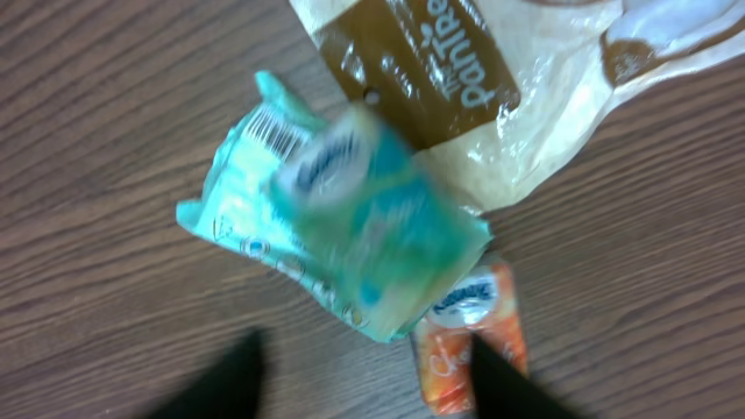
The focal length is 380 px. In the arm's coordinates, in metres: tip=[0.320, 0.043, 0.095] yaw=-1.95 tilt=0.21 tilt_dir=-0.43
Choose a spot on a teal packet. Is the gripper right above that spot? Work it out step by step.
Teal packet: at (394, 242)
Going straight down, the gripper lands at: (368, 286)
Error right in the image ≈ 0.009 m
Error up in the image ≈ 0.016 m
Image right, in the arm's axes = (cos(yaw), sin(yaw)) = (cos(-1.95), sin(-1.95)) = (-0.370, -0.929)
Image up, in the arm's axes = (-sin(yaw), cos(yaw)) = (0.929, -0.370)
Move = error right × image right + error up × image up = 0.009 × (-0.370, -0.929) + 0.016 × (0.929, -0.370) = (0.012, -0.014) m
Goal = tip + move = (0.320, 0.043) + (0.012, -0.014) = (0.332, 0.029) m
Distance to move = √(0.012² + (-0.014)²) = 0.018 m
Lined up (within 0.02 m)? 0.018 < 0.02, so yes
